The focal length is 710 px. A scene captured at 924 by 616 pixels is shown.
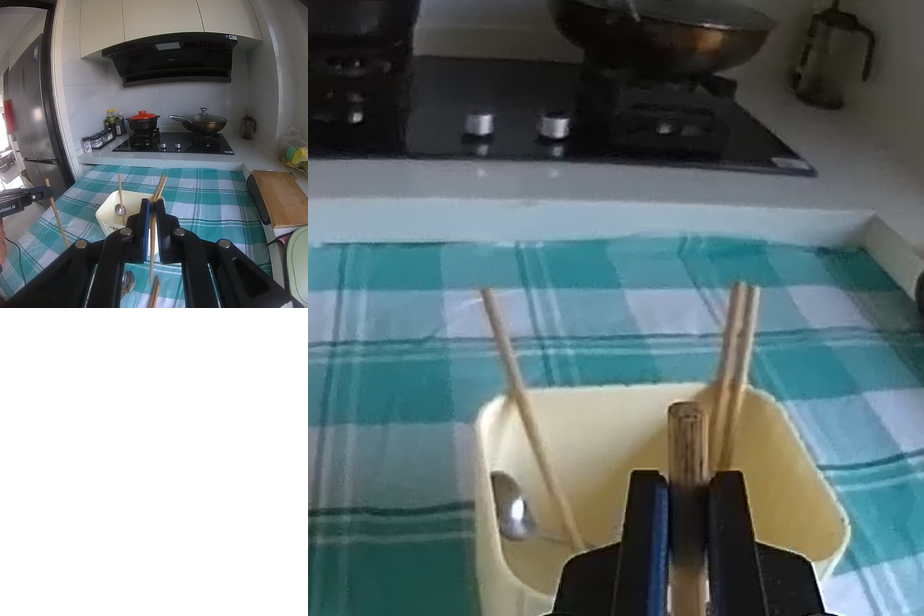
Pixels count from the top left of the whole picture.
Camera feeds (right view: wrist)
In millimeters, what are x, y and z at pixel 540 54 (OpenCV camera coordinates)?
(-134, -432, 1167)

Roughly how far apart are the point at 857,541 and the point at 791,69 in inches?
41.61

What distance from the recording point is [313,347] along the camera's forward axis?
0.542 metres

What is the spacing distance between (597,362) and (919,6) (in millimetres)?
835

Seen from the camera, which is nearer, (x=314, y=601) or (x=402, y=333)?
(x=314, y=601)

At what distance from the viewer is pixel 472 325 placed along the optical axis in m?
0.602

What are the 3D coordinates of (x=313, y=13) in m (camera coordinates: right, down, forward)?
(-0.369, -0.350, 0.752)

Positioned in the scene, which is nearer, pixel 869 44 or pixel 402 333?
pixel 402 333

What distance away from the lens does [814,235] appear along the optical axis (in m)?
0.804

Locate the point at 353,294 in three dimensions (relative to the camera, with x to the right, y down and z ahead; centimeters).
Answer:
(-23.5, -1.2, 60.9)

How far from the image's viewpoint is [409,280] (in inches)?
25.22

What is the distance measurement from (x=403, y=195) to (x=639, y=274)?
0.245 metres

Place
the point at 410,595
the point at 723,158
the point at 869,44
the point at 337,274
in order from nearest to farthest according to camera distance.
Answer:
1. the point at 410,595
2. the point at 337,274
3. the point at 723,158
4. the point at 869,44

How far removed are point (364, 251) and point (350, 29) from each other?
0.309 m

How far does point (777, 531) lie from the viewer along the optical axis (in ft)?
1.140

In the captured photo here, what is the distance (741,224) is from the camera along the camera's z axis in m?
0.774

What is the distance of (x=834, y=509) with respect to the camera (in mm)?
318

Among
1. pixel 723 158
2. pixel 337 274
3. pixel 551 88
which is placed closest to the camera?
pixel 337 274

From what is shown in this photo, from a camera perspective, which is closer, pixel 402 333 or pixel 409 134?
pixel 402 333

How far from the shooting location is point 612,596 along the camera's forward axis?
3.32 inches

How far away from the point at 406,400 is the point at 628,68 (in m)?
0.563

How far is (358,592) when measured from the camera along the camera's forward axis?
1.222 ft

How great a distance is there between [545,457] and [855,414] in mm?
324
